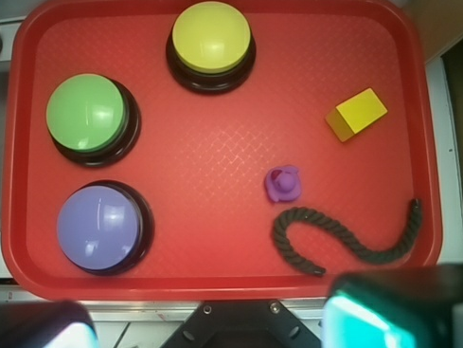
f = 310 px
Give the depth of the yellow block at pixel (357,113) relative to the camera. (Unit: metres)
Depth: 0.288 metres.
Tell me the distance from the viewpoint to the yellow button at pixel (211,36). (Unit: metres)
0.276 metres.
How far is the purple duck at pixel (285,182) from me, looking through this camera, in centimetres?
Close to 28.0 centimetres.
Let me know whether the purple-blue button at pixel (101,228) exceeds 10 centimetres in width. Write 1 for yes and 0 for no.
0
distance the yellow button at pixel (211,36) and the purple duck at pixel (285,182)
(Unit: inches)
Just about 5.8 inches.
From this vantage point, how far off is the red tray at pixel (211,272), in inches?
11.3 inches or so.
